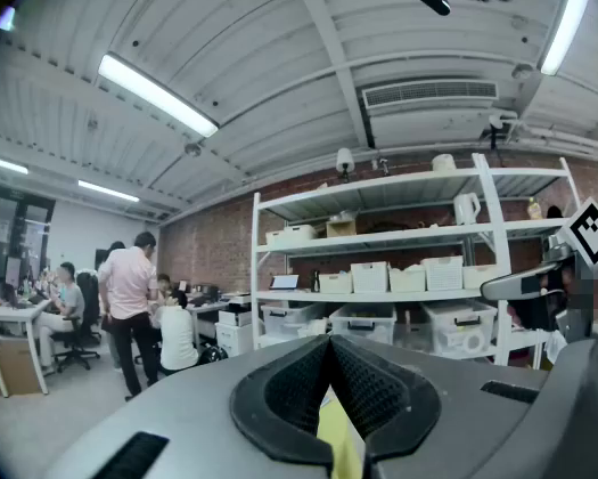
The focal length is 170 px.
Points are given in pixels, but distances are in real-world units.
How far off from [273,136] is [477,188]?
235.5 centimetres

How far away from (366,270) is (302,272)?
41.05 inches

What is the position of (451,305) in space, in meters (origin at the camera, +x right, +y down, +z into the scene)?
(1.155, 0.498, 0.960)

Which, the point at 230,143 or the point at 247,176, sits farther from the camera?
the point at 247,176

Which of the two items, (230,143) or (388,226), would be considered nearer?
(388,226)

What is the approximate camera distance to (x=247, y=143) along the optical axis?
7.362 ft

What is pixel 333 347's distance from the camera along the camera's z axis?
0.313 feet

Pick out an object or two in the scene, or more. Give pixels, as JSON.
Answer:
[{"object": "yellow cloth", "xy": [342, 445]}]

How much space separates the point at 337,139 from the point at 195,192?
3120mm

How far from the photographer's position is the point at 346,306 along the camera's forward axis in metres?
1.433

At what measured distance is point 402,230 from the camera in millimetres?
1139

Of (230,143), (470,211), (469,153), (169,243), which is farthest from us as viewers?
(169,243)

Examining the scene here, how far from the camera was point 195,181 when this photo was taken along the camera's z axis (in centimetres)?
315.4

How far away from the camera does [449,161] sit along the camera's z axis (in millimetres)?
997

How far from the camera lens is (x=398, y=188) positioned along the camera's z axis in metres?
1.255

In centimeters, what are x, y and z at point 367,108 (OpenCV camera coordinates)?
(57.6, -120.2, 129.2)

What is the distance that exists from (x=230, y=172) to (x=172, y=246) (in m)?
2.738

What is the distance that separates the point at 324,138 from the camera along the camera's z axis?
6.953 ft
